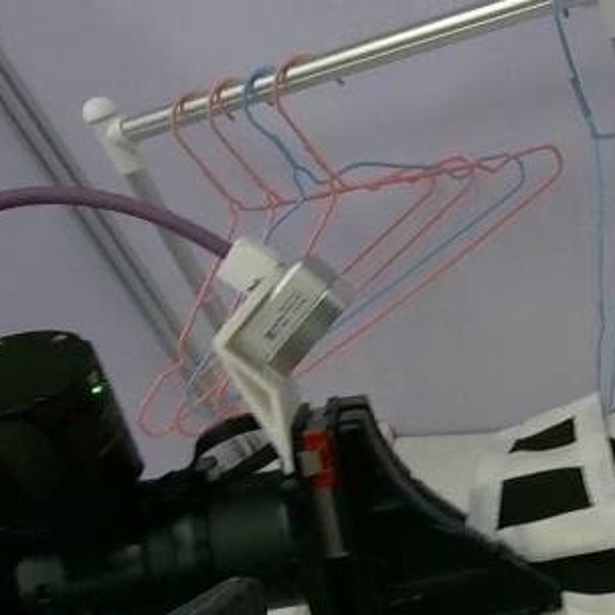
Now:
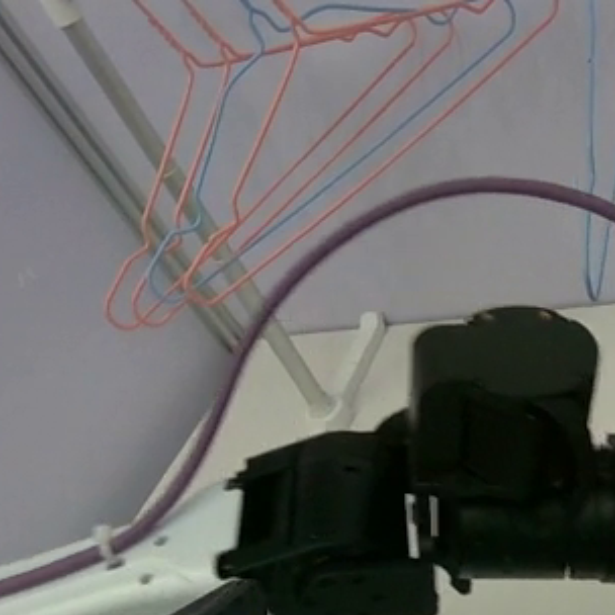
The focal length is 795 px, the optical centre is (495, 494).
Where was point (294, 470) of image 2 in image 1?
moved
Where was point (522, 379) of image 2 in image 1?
moved
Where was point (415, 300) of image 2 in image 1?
[428, 420]
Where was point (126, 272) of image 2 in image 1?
[157, 388]
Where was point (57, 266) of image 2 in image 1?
hidden
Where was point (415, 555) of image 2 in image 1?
moved
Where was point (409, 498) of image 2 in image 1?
moved
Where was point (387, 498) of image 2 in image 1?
moved
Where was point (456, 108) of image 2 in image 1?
[473, 252]
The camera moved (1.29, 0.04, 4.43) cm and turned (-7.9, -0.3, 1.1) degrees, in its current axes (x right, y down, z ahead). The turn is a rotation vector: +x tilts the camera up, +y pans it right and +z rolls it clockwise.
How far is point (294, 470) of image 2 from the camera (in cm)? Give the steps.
Same point in image 1: it moved, so can't triangulate
Depth: about 33.6 cm
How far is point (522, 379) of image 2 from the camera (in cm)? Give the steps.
Same point in image 1: it moved, so can't triangulate
Depth: about 27.8 cm
